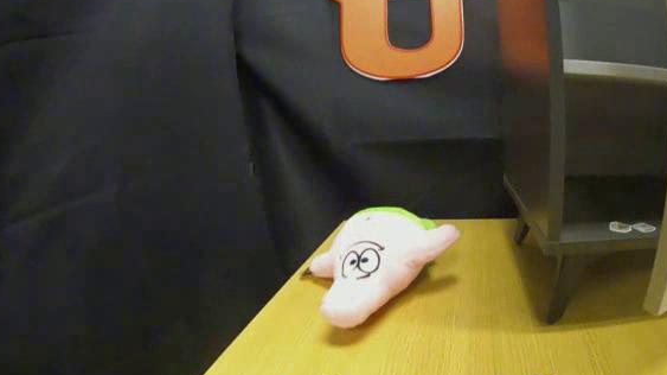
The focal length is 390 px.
> the depth at the grey cabinet @ (530, 91)? Report lengths in cm.
38.3
> Depth estimate for the spot at (299, 95), please. Report lengths in cm.
84.3
> How far is the grey cabinet @ (530, 91) located from the spot at (192, 52)? Report lengths in cm.
70.5
> Camera-to-pink plush toy @ (373, 264) range? Report lengths in cm.
46.0
> Compute the depth of the spot at (466, 42) in camera coordinates. Report lengths in cm.
70.9
